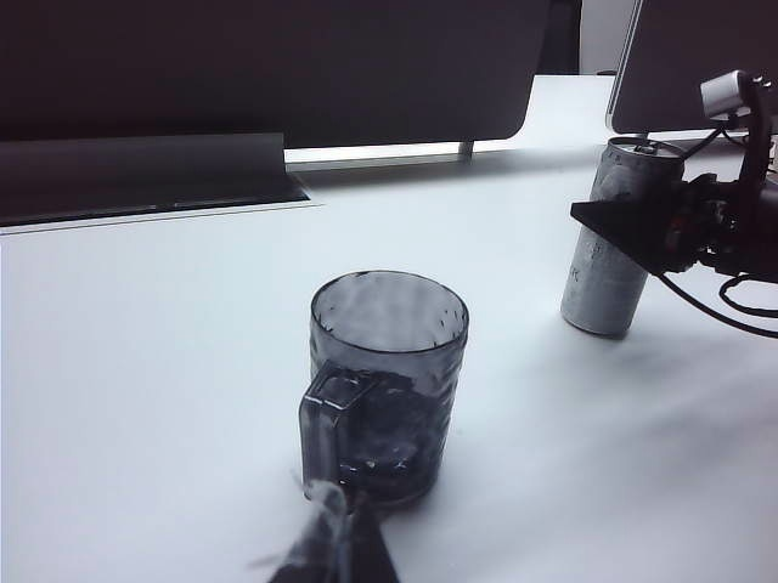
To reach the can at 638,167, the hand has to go right.
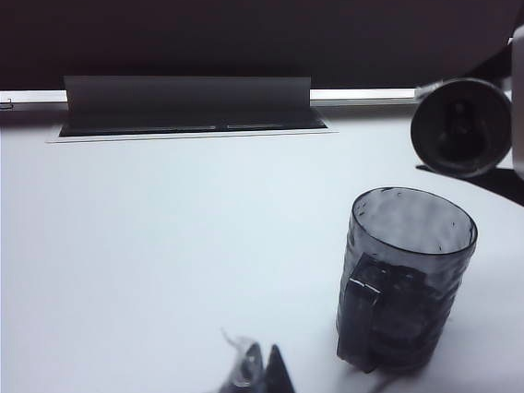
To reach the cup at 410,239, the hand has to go right.
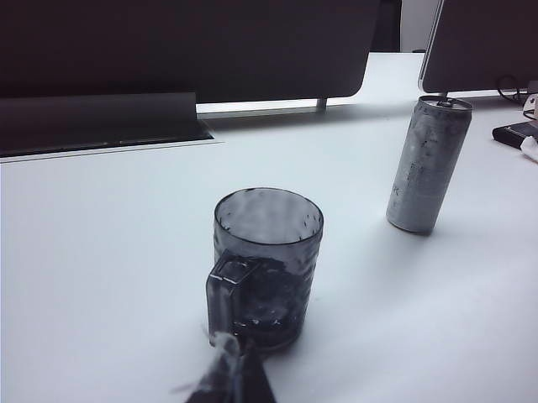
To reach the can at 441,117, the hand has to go right.
